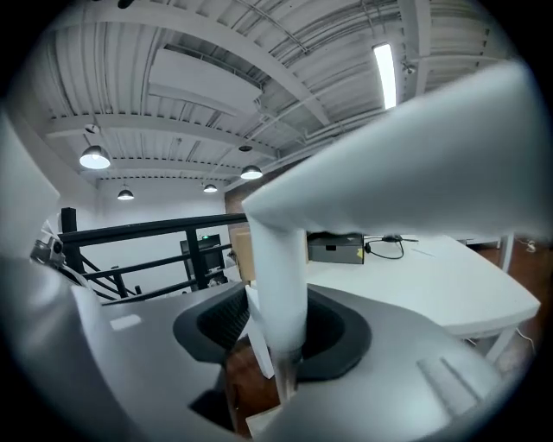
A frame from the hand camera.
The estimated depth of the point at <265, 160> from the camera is 4.62 meters.
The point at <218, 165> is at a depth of 4.16 meters.
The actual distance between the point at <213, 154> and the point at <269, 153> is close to 1.76 meters.
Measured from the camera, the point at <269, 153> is 3.78 meters away.
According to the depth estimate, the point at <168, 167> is 3.35 meters from the camera.
